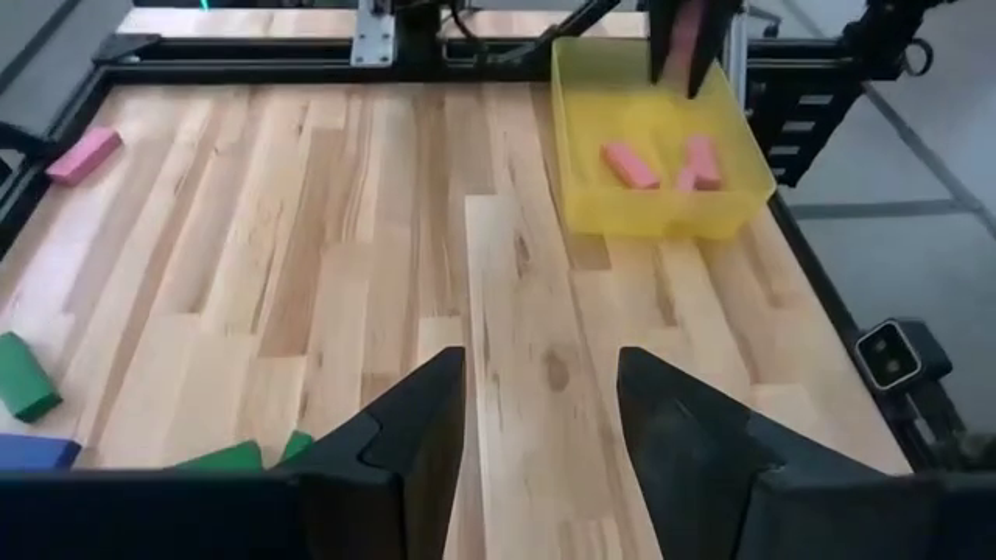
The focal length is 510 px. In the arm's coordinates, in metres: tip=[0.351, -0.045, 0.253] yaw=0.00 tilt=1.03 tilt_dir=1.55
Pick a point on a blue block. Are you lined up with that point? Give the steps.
Blue block: at (28, 453)
Spot straight below the gripper: below the picture
Error right in the picture ~ -0.317 m
Error up in the picture ~ 0.067 m
Picture right, in the arm's axes = (cos(yaw), sin(yaw)) = (cos(0.00), sin(0.00)) = (1.000, 0.000)
Picture up, in the arm's axes = (-sin(yaw), cos(yaw)) = (0.000, 1.000)
Move = error right * picture right + error up * picture up = -0.317 * (1.000, 0.000) + 0.067 * (0.000, 1.000) = (-0.317, 0.067) m
New position = tip + move = (0.351, -0.045) + (-0.317, 0.067) = (0.034, 0.022) m
Length of the move = sqrt((-0.317)**2 + 0.067**2) = 0.324 m
Lined up (within 0.02 m)? 0.324 >= 0.02, so no
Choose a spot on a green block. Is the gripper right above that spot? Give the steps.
Green block: at (28, 395)
Spot straight below the gripper: below the picture
Error right in the picture ~ -0.339 m
Error up in the picture ~ 0.106 m
Picture right, in the arm's axes = (cos(yaw), sin(yaw)) = (cos(0.00), sin(0.00)) = (1.000, 0.000)
Picture up, in the arm's axes = (-sin(yaw), cos(yaw)) = (0.000, 1.000)
Move = error right * picture right + error up * picture up = -0.339 * (1.000, 0.000) + 0.106 * (0.000, 1.000) = (-0.339, 0.106) m
New position = tip + move = (0.351, -0.045) + (-0.339, 0.106) = (0.012, 0.061) m
Length of the move = sqrt((-0.339)**2 + 0.106**2) = 0.355 m
Lined up (within 0.02 m)? 0.355 >= 0.02, so no
